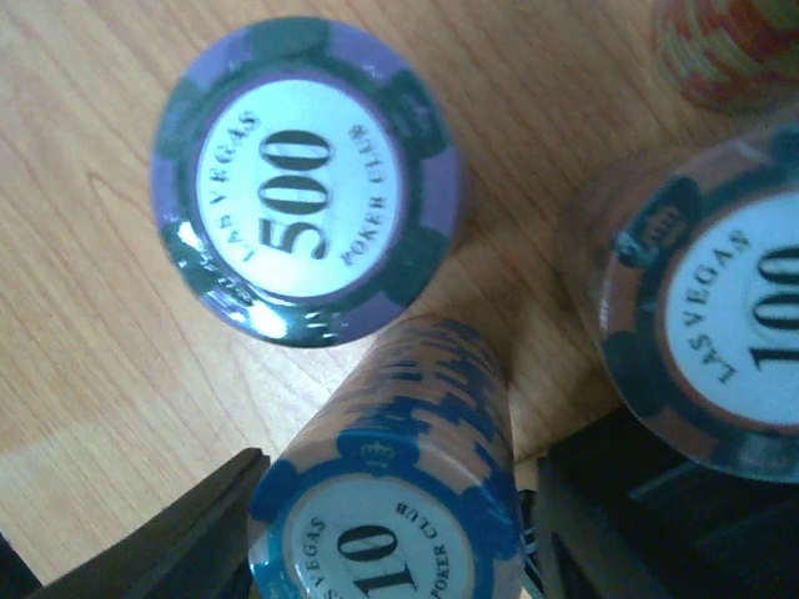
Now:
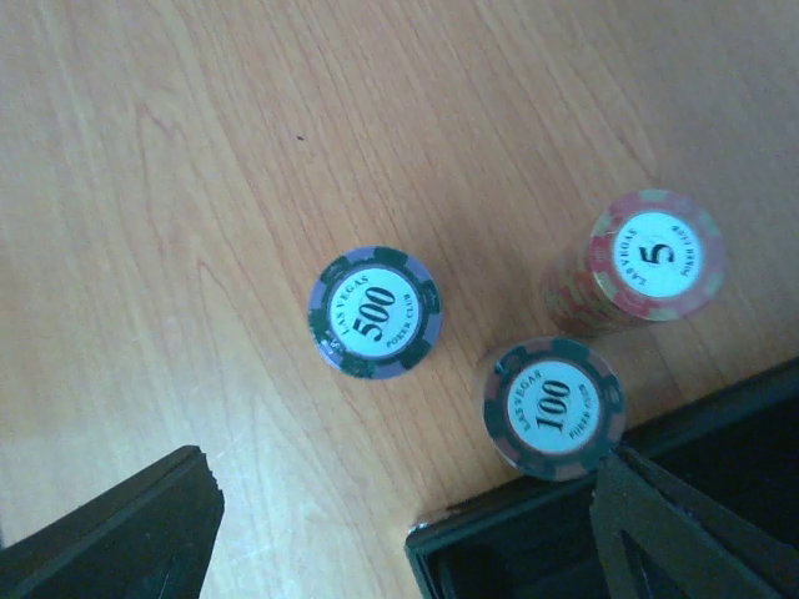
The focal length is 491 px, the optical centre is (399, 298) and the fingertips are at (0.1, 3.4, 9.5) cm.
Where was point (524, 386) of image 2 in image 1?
[706, 278]
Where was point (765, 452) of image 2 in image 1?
out of view
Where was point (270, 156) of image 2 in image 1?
out of view
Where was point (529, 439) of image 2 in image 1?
[739, 403]
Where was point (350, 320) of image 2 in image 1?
[248, 226]
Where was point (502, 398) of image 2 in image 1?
[651, 320]
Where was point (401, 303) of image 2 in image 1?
[349, 154]
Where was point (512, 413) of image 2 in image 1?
[682, 350]
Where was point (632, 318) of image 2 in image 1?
out of view
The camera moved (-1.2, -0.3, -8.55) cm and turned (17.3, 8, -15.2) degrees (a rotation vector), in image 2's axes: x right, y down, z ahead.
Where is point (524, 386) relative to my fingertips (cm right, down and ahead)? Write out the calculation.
Match in image 1: (706, 278)
Lens distortion: small
Corrected for the turn = (706, 278) rotated by (-17.3, -8, 15.2) degrees = (607, 496)
Parallax in y = 496 − 386 = 110 px
Pixels from centre = 496 − 298 = 198 px
Depth = (focal length × move down − pixels from centre × move ahead) ÷ parallax = (491 × (-0.3) − 198 × (-8.55)) ÷ 110 = (-147.3 − (-1692.9)) ÷ 110 = 1545.6 ÷ 110 = 14.1 cm
Right of the camera = (x − centre x) × depth ÷ focal length = (524 − 399) × 14.1 ÷ 491 = 3.6 cm
Down from the camera = (y − centre y) × depth ÷ focal length = (386 − 298) × 14.1 ÷ 491 = 2.5 cm
From the fingertips = (right, down, depth) − fingertips = (3.6, 2.5, 14.1) − (0.1, 3.4, 9.5) = (3.5, -0.9, 4.6) cm
If I closed now, would that point be between the fingertips? no
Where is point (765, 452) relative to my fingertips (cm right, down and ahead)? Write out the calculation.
Match in image 1: out of view, so can't triangulate
Depth by eye ≈ 18.2 cm
Right of the camera ≈ 13.8 cm
Down from the camera ≈ 5.8 cm
From the fingertips = (right, down, depth) − fingertips = (13.8, 5.8, 18.2) − (0.1, 3.4, 9.5) = (13.7, 2.4, 8.7) cm
If I closed now, would that point be between the fingertips? no
